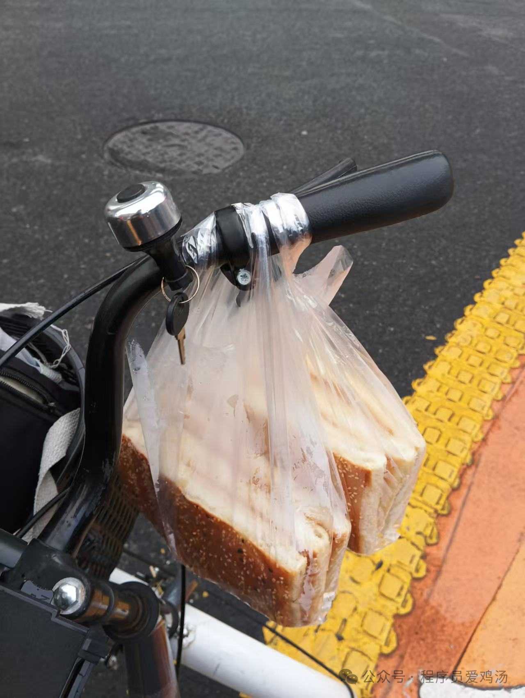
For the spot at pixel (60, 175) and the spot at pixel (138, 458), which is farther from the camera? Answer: The spot at pixel (60, 175)
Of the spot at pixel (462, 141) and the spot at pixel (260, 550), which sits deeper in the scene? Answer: The spot at pixel (462, 141)
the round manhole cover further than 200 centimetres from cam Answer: Yes
